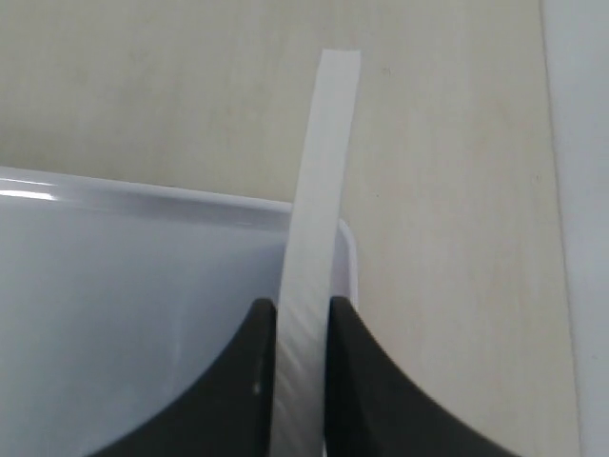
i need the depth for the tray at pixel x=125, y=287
Along the camera's viewing axis, the tray at pixel x=125, y=287 is 10.7 inches out.
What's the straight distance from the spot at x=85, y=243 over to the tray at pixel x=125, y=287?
From the spot at x=85, y=243 to the tray at pixel x=125, y=287 it is 1.3 inches.
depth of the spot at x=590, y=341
The spot at x=590, y=341 has a depth from the camera of 16.1 inches.
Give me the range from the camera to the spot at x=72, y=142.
As far as I can tell, the spot at x=72, y=142 is 11.0 inches from the camera.
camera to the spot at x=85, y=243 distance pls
The camera is separated from the spot at x=85, y=243 by 10.5 inches.
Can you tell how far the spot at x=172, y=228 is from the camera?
The depth at the spot at x=172, y=228 is 11.4 inches.
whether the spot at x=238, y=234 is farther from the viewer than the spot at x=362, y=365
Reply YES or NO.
YES
